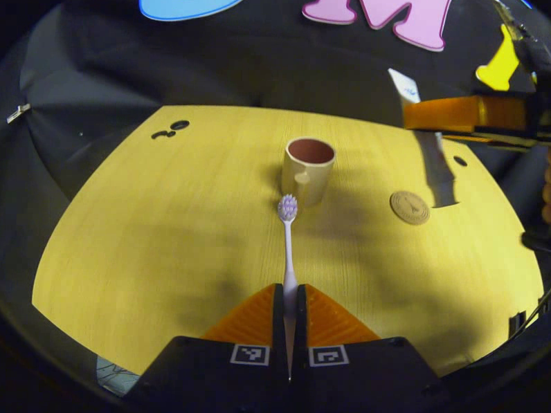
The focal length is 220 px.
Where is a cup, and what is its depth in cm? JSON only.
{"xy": [310, 155], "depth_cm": 37.0}
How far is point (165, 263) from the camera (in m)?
0.264
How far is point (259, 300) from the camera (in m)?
0.109
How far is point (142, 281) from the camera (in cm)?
23.4
